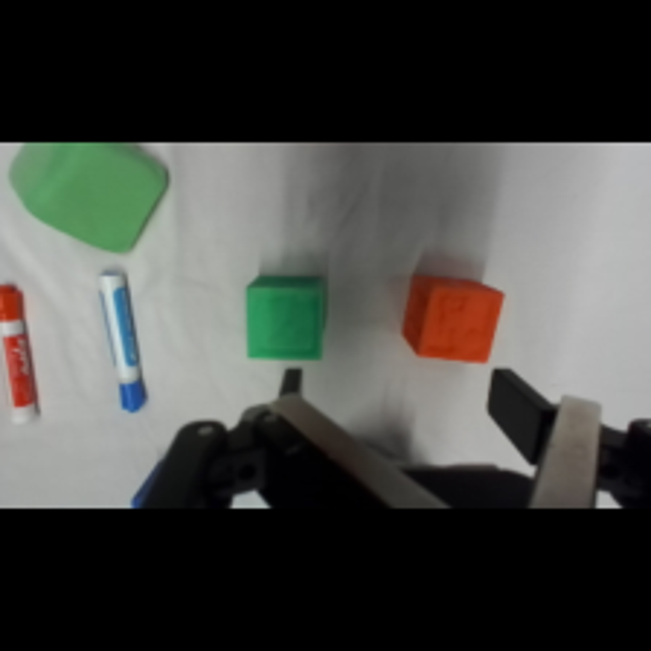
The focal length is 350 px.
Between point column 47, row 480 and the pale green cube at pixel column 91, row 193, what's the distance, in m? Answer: 0.282 m
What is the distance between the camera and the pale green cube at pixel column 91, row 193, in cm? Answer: 24.0 cm
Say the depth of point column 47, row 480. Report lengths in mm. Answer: 340 mm
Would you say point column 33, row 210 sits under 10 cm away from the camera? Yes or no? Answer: No
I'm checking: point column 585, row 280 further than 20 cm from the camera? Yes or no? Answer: Yes
